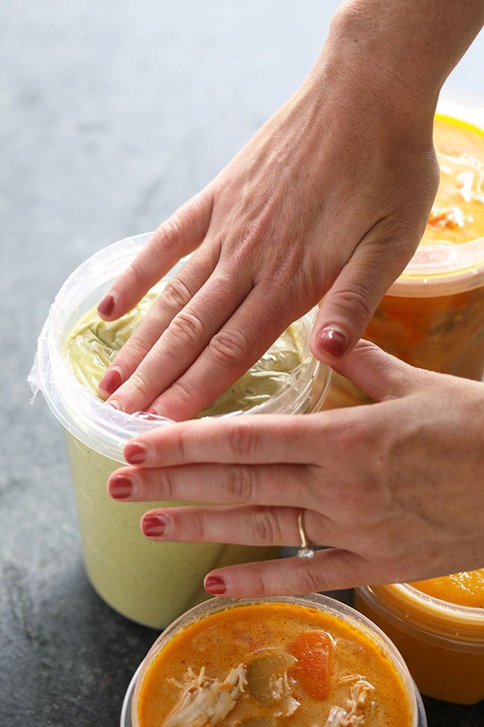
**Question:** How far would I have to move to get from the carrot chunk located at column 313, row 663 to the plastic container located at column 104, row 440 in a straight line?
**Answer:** Measured point to point, the carrot chunk located at column 313, row 663 and the plastic container located at column 104, row 440 are 113 mm apart.

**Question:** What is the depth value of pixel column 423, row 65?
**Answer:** In this image, the depth of pixel column 423, row 65 is roughly 555 mm.

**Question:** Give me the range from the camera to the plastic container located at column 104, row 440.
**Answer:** The estimated depth of the plastic container located at column 104, row 440 from the camera is 549 mm.

